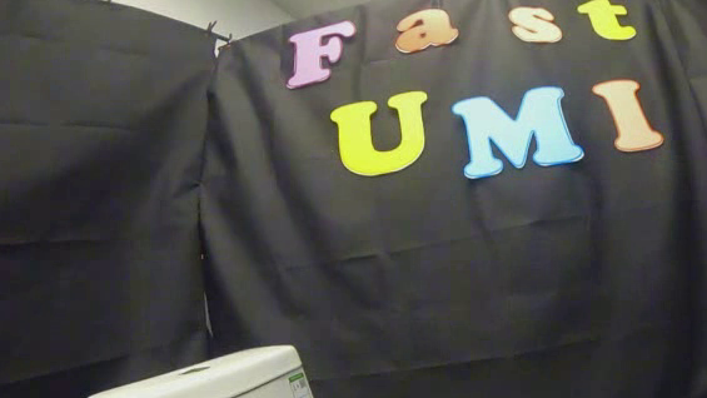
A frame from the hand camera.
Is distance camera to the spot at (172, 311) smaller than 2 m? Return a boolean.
True
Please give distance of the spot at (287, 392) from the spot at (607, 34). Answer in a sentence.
The distance of the spot at (287, 392) from the spot at (607, 34) is about 1.58 m.
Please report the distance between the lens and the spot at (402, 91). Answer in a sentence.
Looking through the camera, the spot at (402, 91) is about 1.37 m away.
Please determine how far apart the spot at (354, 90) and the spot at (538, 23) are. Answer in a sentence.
The spot at (354, 90) and the spot at (538, 23) are 0.73 m apart.
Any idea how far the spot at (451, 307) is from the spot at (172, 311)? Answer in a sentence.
The 3D distance between the spot at (451, 307) and the spot at (172, 311) comes to 0.84 m.
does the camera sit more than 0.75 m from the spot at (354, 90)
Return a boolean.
True
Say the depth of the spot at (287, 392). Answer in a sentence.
The distance between the lens and the spot at (287, 392) is 0.54 m.
